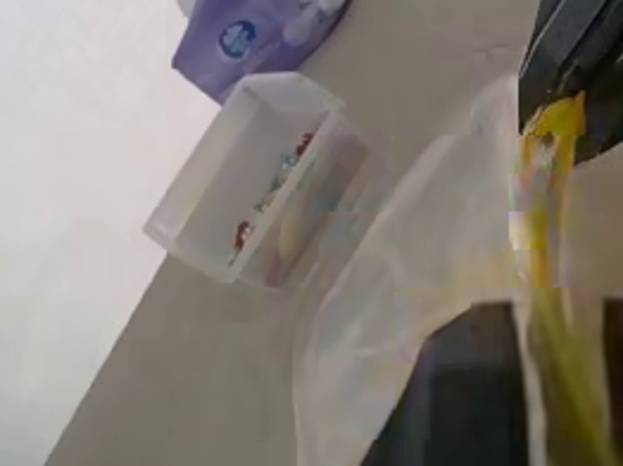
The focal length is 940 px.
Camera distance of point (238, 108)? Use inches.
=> 21.0 in
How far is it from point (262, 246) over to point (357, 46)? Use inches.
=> 6.6 in
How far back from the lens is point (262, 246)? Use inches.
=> 17.6 in
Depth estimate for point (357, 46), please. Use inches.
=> 22.0 in
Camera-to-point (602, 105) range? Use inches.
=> 6.6 in
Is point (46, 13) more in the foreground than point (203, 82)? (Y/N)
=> N
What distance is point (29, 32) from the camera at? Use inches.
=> 32.6 in
